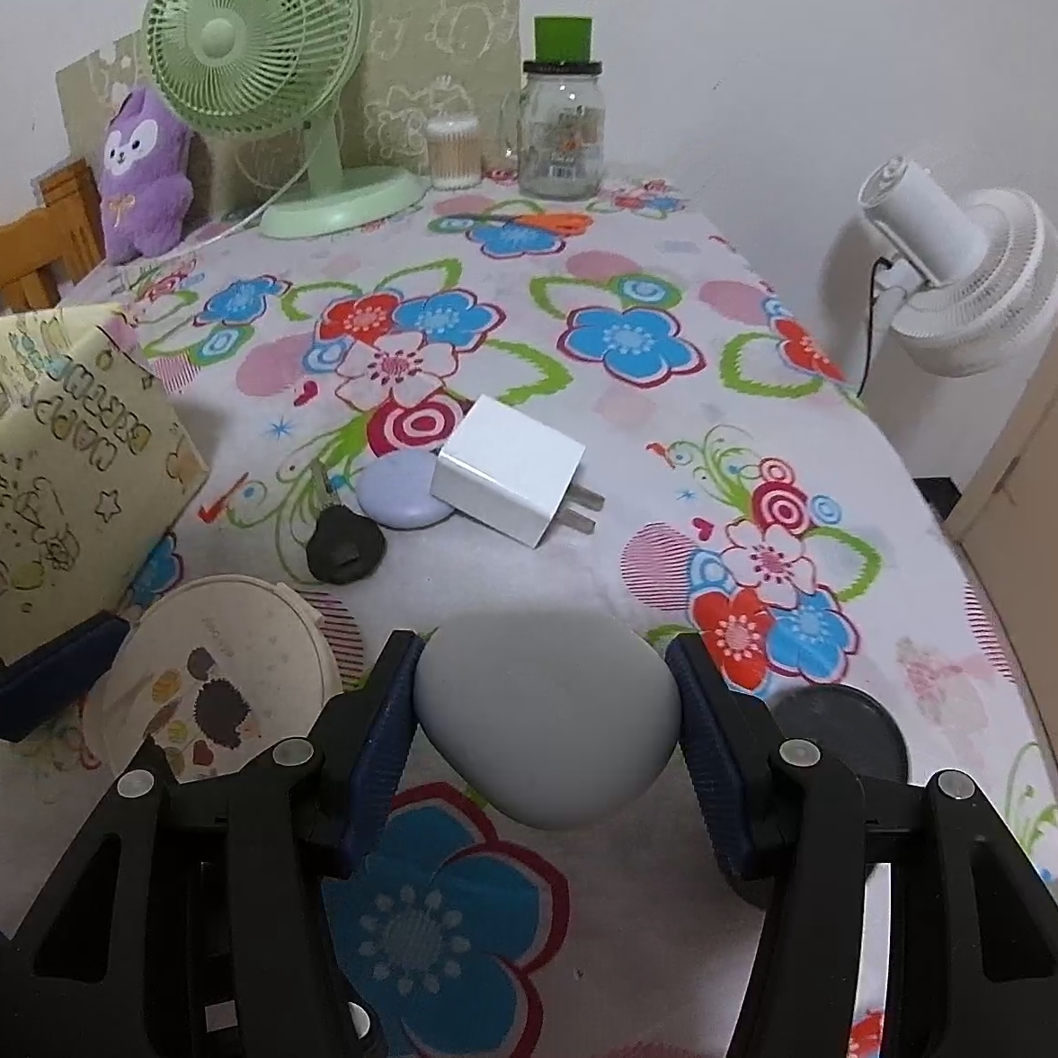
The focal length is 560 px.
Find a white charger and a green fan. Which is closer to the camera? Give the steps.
White charger: at (507, 471), depth ~ 19.1 cm
Green fan: at (243, 74), depth ~ 28.1 cm
Depths: 19.1 < 28.1
Closer: white charger
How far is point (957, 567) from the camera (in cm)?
19.7
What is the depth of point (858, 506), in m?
0.220
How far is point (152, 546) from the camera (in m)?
0.199
